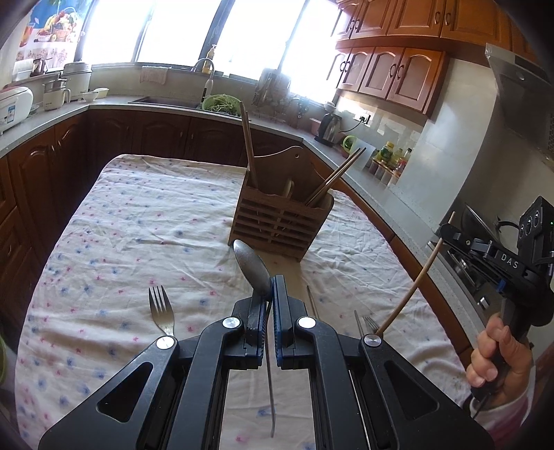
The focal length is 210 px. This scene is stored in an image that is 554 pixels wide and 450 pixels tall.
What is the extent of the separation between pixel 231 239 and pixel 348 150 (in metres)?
1.010

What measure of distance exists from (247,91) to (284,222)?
1.567 m

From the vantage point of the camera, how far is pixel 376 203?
2.289ft

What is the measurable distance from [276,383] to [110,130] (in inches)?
56.05

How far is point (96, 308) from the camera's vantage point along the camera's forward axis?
187mm

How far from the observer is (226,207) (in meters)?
0.453

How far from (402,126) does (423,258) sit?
3.530ft

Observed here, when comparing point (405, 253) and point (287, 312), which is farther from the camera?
point (405, 253)

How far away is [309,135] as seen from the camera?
1.446 meters

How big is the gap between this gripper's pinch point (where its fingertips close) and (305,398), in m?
0.185

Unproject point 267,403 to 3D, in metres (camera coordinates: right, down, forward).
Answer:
(0.001, 0.195, 0.176)

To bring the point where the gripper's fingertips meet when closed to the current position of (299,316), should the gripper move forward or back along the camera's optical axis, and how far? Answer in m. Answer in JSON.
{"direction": "back", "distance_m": 0.046}

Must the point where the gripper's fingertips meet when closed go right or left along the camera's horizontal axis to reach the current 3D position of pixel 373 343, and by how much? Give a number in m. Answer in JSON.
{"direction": "right", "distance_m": 0.039}

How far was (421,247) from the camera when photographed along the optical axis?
52.6 cm

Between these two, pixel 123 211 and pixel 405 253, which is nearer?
pixel 123 211

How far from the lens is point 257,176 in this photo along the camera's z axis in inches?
13.92

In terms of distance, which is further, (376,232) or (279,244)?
(376,232)

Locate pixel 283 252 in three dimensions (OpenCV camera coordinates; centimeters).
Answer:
(3.0, 4.6, 38.1)

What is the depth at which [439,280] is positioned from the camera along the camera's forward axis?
1.408 ft

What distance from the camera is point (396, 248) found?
59.8 centimetres

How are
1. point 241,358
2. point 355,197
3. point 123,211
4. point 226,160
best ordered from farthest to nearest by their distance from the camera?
point 226,160 → point 355,197 → point 123,211 → point 241,358

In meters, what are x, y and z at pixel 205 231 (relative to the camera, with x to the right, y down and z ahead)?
(-0.110, 0.008, 0.373)

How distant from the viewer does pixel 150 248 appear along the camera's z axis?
29.8 centimetres

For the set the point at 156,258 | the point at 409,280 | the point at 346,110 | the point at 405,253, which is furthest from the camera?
the point at 346,110

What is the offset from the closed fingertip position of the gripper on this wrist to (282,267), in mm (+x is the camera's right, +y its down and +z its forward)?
(28, 35, 236)

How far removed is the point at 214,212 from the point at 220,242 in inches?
3.37

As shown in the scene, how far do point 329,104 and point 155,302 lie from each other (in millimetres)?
2072
